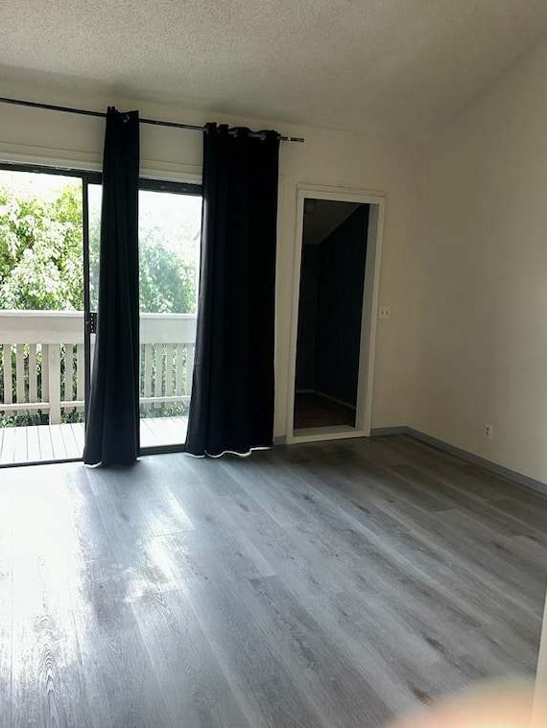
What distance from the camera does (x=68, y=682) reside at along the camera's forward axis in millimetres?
1808

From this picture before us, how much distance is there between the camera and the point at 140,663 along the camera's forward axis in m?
1.92

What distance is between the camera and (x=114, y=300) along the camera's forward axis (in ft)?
12.0

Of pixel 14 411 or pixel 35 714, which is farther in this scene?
pixel 14 411

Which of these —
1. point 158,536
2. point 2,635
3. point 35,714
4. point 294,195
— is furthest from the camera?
point 294,195

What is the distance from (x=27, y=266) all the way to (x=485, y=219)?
418cm

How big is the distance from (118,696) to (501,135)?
4.07 metres

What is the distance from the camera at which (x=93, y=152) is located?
3653mm

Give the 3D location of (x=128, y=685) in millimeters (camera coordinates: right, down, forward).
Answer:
(-474, 1048, 1811)

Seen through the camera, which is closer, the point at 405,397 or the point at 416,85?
the point at 416,85

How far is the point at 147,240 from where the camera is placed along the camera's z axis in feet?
12.9

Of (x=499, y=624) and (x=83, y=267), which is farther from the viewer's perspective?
(x=83, y=267)

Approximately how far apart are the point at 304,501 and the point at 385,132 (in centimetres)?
302

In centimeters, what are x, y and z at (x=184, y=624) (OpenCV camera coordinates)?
(-34, 100, 214)

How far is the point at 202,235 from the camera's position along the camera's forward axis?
12.9 ft

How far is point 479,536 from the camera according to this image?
3.04 metres

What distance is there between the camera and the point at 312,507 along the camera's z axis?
3.33 metres

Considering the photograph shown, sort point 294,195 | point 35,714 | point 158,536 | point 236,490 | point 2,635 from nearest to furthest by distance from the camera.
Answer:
point 35,714, point 2,635, point 158,536, point 236,490, point 294,195

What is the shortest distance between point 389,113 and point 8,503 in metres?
3.80

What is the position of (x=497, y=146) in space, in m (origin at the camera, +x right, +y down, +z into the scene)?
(1.60, -1.56, 4.02)

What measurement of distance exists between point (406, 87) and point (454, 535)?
3043 millimetres

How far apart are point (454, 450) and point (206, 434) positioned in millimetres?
1976

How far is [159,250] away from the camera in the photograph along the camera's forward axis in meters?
4.00
